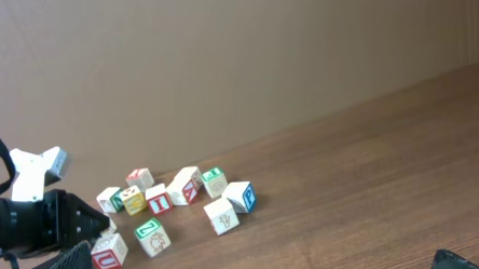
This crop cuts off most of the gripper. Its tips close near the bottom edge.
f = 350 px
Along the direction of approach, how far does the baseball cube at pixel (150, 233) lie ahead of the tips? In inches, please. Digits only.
10.5
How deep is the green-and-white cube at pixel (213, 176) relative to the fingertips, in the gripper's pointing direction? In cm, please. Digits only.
36.3
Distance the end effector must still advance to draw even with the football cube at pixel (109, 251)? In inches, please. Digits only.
10.0
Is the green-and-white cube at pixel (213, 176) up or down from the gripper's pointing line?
down
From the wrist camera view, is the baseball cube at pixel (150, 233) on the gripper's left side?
Yep.
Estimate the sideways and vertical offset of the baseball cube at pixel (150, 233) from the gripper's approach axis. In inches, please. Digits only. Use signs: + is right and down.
[-5.4, 8.4]
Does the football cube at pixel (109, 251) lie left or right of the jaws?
left
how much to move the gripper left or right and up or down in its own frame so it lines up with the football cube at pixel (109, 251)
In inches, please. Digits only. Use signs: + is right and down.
[-7.3, 9.0]
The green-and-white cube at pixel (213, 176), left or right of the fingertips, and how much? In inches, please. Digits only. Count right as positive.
-2.8
